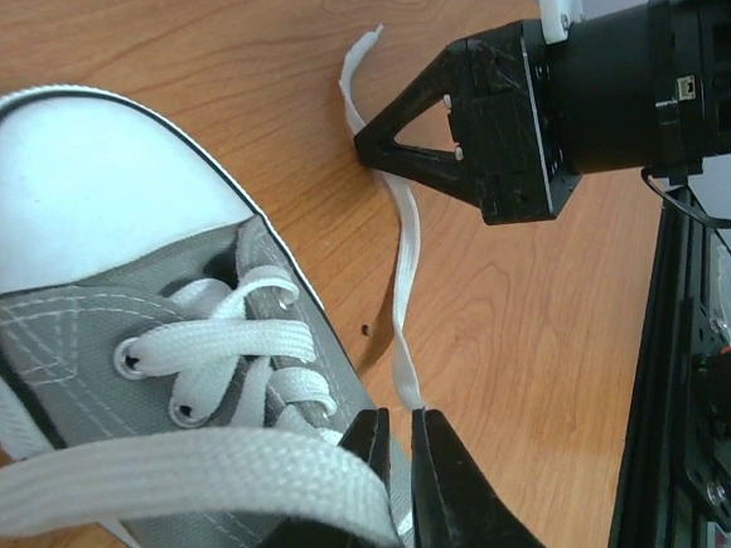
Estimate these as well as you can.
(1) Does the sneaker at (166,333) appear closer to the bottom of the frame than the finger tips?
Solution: No.
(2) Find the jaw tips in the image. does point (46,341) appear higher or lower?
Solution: Point (46,341) is higher in the image.
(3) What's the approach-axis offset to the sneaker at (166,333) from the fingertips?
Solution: Roughly 0.019 meters ahead of the tips.
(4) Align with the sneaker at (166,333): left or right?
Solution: Going by the photo, left.
